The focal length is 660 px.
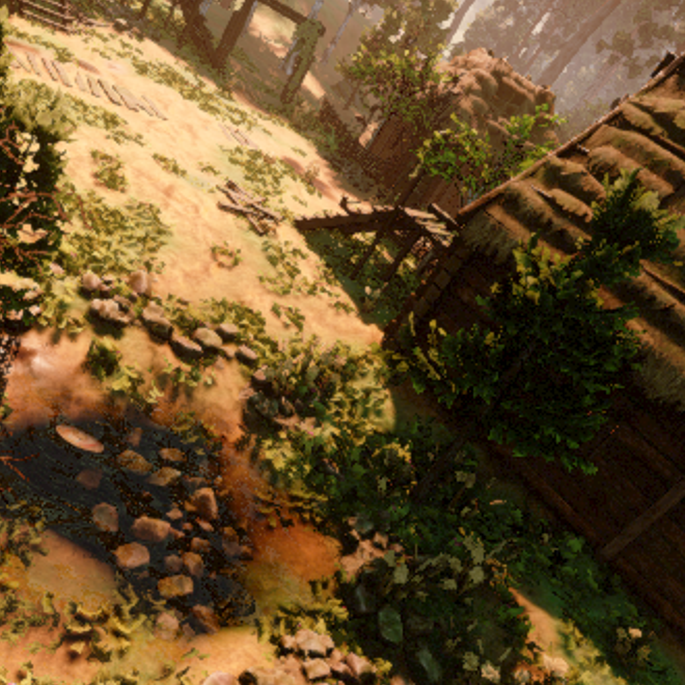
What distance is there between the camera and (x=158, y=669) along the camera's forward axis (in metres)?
7.45

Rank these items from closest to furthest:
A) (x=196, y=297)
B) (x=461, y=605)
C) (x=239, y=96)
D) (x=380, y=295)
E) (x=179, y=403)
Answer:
(x=461, y=605), (x=179, y=403), (x=196, y=297), (x=380, y=295), (x=239, y=96)

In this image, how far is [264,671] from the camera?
7555 millimetres

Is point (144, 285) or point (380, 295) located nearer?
point (144, 285)

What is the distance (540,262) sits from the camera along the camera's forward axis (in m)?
9.97

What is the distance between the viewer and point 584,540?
1219 cm

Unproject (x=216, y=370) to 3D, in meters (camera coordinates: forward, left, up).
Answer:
(12.35, 2.42, -0.56)

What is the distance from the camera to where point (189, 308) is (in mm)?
12675

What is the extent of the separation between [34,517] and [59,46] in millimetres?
16554

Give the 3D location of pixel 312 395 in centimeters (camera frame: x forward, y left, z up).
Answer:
(1263, 63, -104)

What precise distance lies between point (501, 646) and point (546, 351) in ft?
15.2

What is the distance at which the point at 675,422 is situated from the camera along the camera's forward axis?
462 inches

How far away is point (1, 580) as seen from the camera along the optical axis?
7.34m

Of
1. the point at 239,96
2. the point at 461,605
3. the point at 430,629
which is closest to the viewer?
the point at 430,629

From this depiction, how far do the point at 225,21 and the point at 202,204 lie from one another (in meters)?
30.3

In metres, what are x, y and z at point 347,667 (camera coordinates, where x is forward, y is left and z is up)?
(8.19, -0.03, -4.10)

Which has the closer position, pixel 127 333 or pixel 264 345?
pixel 127 333

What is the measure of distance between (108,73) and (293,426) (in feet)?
47.0

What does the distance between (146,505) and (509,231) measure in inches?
326

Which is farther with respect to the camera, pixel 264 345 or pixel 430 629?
pixel 264 345

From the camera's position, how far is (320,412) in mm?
12526

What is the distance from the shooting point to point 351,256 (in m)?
18.3

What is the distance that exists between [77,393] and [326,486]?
453cm
